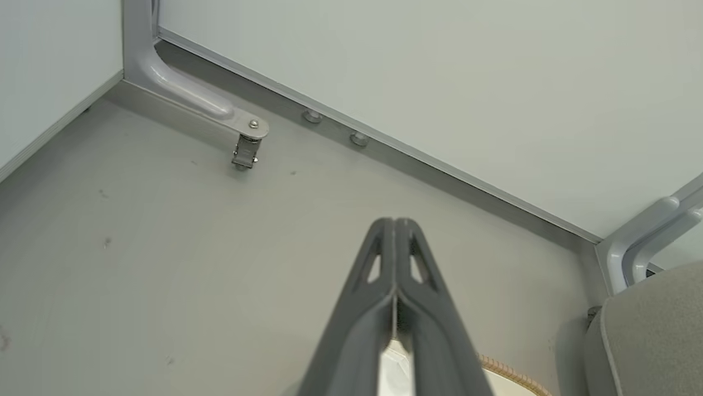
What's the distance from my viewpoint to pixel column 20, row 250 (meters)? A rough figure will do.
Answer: 0.47
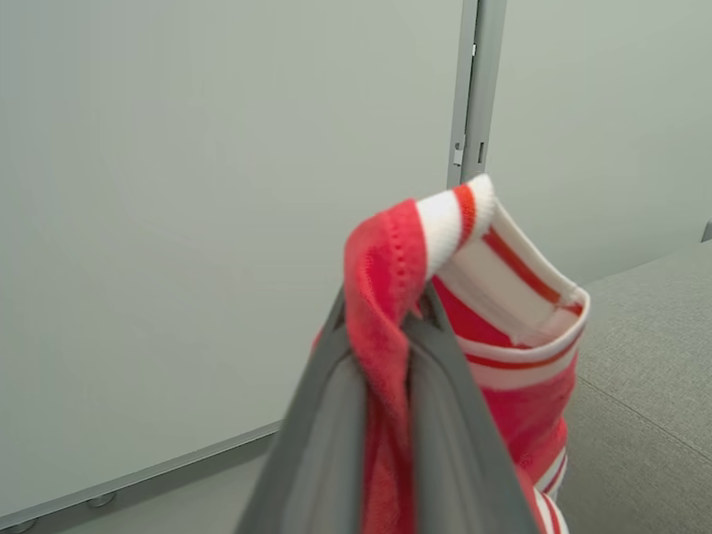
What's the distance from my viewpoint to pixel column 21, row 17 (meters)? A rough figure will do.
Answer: 0.39
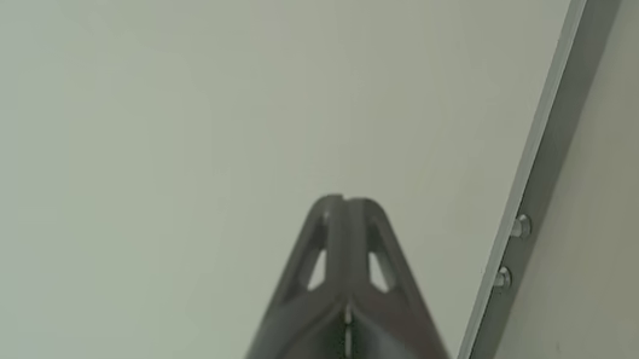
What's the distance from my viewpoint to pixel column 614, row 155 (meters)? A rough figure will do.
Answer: 0.72
